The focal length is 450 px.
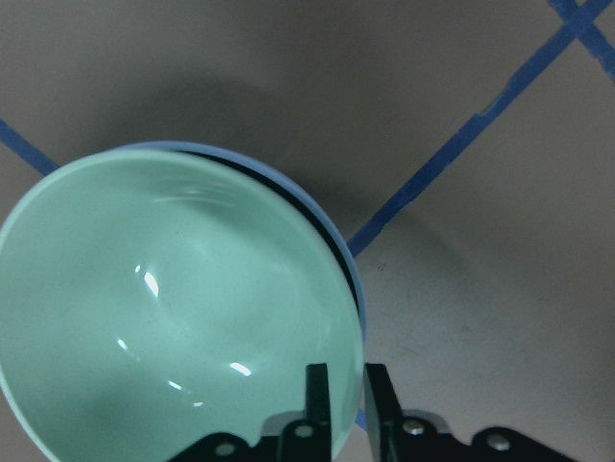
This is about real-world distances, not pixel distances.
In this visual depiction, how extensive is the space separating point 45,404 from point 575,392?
294mm

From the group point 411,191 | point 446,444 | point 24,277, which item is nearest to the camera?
point 446,444

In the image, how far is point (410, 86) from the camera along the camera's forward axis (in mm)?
228

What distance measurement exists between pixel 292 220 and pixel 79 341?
124mm

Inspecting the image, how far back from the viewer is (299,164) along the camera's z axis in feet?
0.78

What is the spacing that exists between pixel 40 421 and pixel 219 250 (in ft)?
0.35

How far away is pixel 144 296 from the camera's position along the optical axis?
0.23 meters

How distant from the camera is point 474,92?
22.9 centimetres

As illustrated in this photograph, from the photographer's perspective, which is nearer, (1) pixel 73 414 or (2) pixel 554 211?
(1) pixel 73 414

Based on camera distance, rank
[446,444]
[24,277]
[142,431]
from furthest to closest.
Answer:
1. [142,431]
2. [24,277]
3. [446,444]

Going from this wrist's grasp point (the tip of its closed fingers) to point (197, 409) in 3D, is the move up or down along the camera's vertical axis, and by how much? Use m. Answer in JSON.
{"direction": "down", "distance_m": 0.033}

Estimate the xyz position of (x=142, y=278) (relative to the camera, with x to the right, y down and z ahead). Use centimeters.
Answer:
(-8.7, 2.4, 23.1)

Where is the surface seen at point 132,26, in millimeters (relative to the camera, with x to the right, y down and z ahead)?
(-87, -101, 219)

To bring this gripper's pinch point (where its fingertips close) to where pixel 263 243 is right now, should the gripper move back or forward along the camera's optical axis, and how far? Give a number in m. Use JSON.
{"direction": "forward", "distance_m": 0.070}

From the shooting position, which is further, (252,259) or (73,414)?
(252,259)

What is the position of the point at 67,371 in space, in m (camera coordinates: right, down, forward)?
(-0.109, 0.062, 0.200)

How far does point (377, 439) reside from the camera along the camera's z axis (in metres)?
0.13

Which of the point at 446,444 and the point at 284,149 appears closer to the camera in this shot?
the point at 446,444

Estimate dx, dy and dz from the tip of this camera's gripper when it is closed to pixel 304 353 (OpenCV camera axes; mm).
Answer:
(-15, 5, 70)

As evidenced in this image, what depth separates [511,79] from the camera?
22.7cm

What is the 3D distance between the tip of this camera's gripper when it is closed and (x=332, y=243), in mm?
56

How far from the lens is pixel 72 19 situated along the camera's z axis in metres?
0.22

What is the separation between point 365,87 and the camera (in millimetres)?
227

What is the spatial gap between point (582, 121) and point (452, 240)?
9.0cm

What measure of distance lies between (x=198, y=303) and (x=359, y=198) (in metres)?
0.10

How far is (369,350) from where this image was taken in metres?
0.27

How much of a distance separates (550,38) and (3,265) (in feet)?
0.87
